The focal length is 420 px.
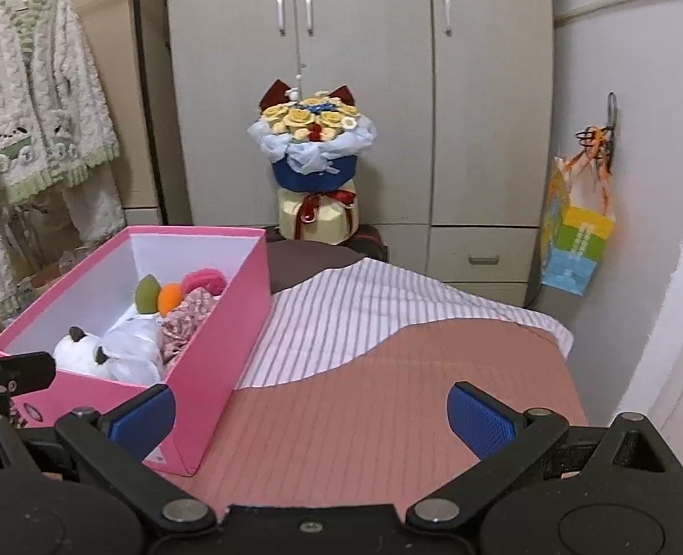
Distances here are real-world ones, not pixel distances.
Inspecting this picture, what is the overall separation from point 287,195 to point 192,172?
354 millimetres

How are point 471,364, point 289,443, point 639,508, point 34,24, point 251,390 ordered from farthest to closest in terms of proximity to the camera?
point 34,24 → point 471,364 → point 251,390 → point 289,443 → point 639,508

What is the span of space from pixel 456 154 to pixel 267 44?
0.588 m

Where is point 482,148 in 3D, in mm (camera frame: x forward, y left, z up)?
(1106, -394, 357)

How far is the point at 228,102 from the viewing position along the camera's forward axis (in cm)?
106.3

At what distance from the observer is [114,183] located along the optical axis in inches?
49.89

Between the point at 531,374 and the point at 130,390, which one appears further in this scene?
the point at 531,374

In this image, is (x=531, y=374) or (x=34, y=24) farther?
(x=34, y=24)

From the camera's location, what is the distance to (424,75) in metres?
1.019

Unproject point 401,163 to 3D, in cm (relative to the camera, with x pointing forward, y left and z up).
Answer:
(113.5, -16.7, 31.3)

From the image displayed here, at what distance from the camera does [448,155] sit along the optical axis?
3.675 ft

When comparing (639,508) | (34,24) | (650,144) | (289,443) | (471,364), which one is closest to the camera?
(639,508)

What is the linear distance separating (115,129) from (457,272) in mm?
1199

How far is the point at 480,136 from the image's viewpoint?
109.0 cm

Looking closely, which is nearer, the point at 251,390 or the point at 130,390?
the point at 130,390

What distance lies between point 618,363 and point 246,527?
870 millimetres

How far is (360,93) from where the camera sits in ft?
3.444

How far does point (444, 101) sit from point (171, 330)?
3.087 feet

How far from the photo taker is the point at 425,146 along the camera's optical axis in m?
1.111

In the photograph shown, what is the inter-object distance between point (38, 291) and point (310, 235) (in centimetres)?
83.1

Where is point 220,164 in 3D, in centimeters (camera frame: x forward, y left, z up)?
(114.6, 33.9, 32.3)

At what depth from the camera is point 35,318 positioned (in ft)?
1.169

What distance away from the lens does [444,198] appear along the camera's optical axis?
118.0 centimetres
